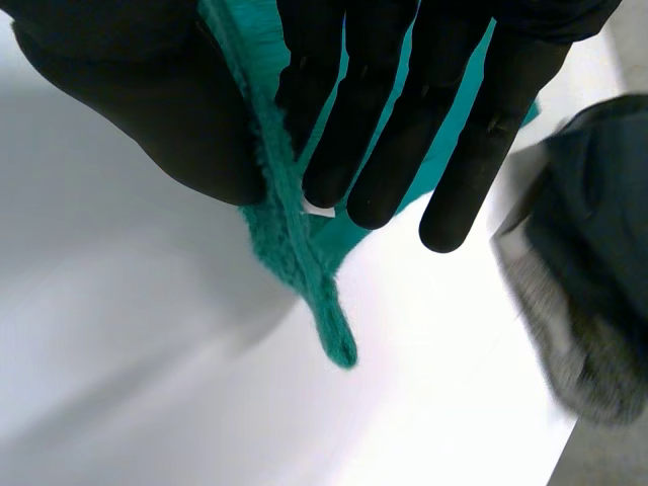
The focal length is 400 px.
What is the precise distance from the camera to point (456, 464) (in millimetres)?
244

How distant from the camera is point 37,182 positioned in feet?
0.43

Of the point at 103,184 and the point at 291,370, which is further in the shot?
the point at 291,370

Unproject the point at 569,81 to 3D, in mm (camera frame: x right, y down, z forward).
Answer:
(274, -174, 435)

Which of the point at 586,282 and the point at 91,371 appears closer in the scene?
the point at 91,371

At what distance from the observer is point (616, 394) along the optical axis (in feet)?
0.97

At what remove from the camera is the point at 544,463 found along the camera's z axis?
0.31 meters

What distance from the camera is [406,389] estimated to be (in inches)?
8.89

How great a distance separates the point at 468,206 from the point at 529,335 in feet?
0.80

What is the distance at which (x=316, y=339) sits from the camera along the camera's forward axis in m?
0.19

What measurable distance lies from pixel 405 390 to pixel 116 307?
0.521 feet

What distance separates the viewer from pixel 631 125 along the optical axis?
230 millimetres

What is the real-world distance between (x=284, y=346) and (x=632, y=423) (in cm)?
29.0

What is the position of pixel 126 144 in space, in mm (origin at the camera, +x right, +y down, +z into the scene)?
(-74, -36, 150)

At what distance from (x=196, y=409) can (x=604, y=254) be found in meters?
0.25

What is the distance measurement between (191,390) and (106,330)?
40 millimetres

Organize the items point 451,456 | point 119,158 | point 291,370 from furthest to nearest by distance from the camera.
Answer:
point 451,456 → point 291,370 → point 119,158

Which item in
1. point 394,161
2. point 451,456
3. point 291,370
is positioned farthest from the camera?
point 451,456

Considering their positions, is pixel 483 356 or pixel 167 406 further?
pixel 483 356

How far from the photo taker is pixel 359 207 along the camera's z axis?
0.421 ft

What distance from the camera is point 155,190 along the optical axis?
155 millimetres

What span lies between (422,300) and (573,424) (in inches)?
8.83

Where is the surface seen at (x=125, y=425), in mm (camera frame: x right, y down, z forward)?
(-69, 66, 140)
